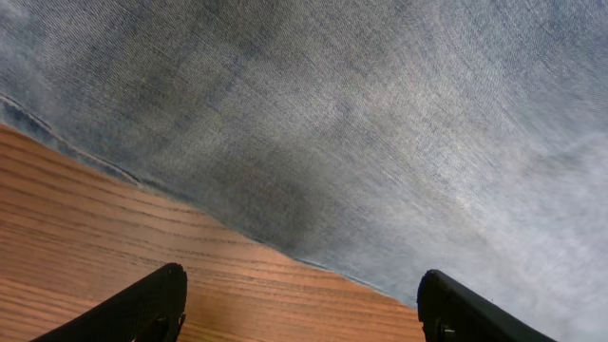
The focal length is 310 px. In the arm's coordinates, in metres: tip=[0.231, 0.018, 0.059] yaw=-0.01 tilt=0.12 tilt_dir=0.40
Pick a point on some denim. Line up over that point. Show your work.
Denim: at (378, 128)
Going straight down, the gripper lands at: (288, 182)
Gap right in the picture ≈ 0.044 m
Gap up in the picture ≈ 0.028 m
Picture right, in the arm's axes = (cos(yaw), sin(yaw)) = (cos(-0.01), sin(-0.01)) = (1.000, -0.010)
Picture up, in the arm's axes = (-sin(yaw), cos(yaw)) = (0.010, 1.000)
Move = gap right × picture right + gap up × picture up = 0.044 × (1.000, -0.010) + 0.028 × (0.010, 1.000) = (0.044, 0.028) m
Target = tip + move = (0.231, 0.018) + (0.044, 0.028) = (0.275, 0.046) m
Length of the move = √(0.044² + 0.028²) = 0.052 m
Lined up before the move (within 0.02 m)? 0.052 ≥ 0.02, so no
